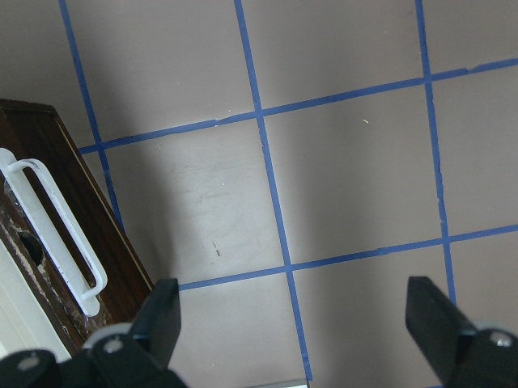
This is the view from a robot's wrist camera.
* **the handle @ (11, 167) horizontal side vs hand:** Left
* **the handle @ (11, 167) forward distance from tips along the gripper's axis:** 9.2 inches
